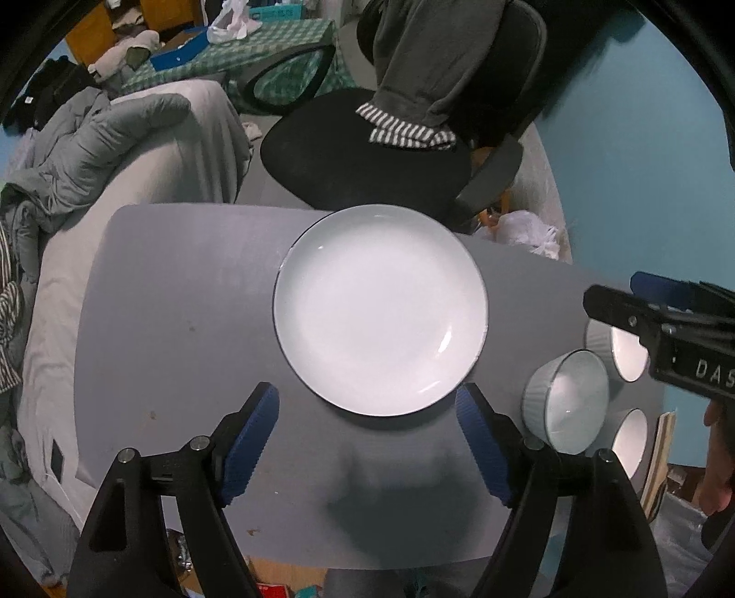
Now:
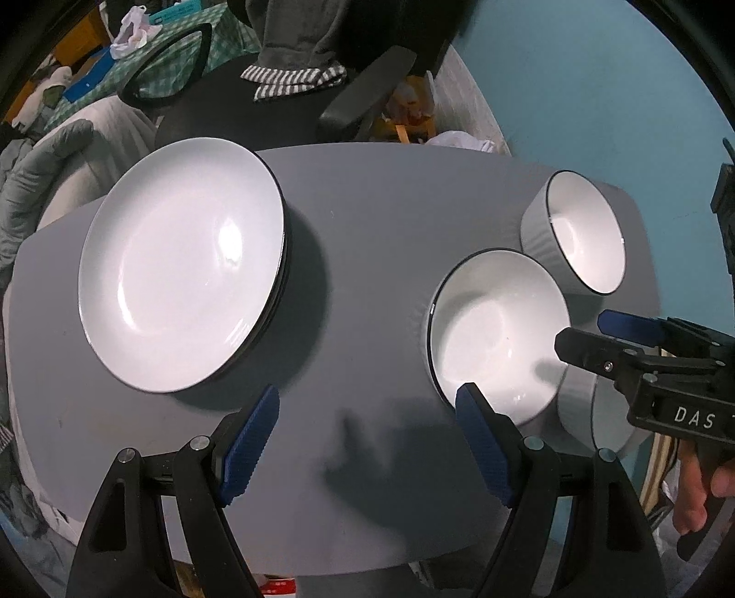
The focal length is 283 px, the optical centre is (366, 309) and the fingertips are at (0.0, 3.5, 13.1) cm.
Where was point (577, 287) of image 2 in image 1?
[615, 374]
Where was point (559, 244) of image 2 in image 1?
[611, 342]
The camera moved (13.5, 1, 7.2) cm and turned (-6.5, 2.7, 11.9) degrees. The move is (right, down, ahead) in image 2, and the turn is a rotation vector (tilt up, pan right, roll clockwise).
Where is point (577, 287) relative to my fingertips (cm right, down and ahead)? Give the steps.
In image 1: (615, 374)
Lens distortion: too large to triangulate
Depth ~ 18.7 cm
Right of the camera ~ 17.5 cm
Down from the camera ~ -1.8 cm
From the fingertips = (right, down, depth) - fingertips = (17.5, -1.8, 18.7) - (0.0, 3.5, 13.1) = (17.5, -5.3, 5.6) cm
Would the fingertips close on that exact spot? no
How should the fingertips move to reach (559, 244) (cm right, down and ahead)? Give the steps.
In image 1: (611, 342)
Lens distortion: too large to triangulate
Depth ~ 17.3 cm
Right of the camera ~ 14.6 cm
Down from the camera ~ -4.9 cm
From the fingertips = (right, down, depth) - fingertips = (14.6, -4.9, 17.3) - (0.0, 3.5, 13.1) = (14.6, -8.4, 4.2) cm
Would the fingertips close on that exact spot? no
